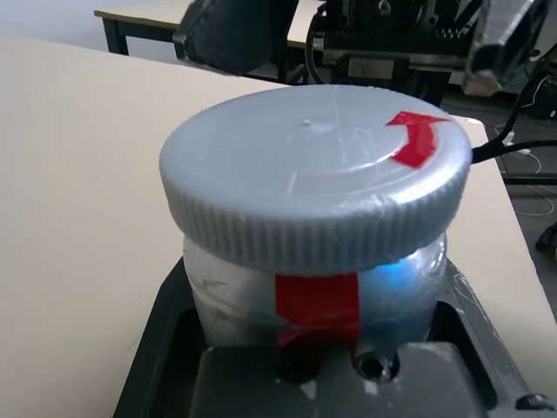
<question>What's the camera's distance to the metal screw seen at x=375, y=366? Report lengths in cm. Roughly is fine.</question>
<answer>It's 6 centimeters away.</answer>
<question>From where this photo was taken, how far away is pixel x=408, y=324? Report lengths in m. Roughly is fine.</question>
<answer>The depth is 0.07 meters.</answer>
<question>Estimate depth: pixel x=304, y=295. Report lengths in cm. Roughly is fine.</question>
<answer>It's roughly 6 centimeters from the lens.</answer>
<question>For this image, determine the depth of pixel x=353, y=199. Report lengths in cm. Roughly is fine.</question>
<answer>Pixel x=353, y=199 sits about 5 centimeters away.</answer>
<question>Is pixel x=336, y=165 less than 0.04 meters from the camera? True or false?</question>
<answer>false</answer>
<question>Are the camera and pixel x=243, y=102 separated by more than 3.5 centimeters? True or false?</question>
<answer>true</answer>
